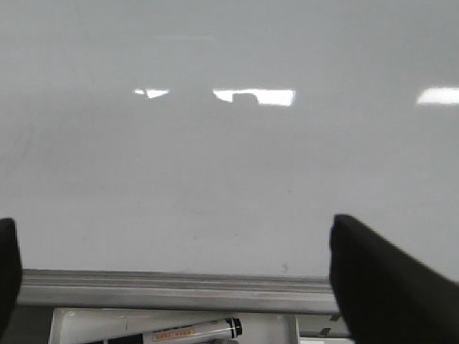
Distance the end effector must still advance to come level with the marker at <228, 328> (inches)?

approx. 7.7 in

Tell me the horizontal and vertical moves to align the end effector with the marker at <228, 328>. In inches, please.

right: 1.7 in; down: 8.6 in

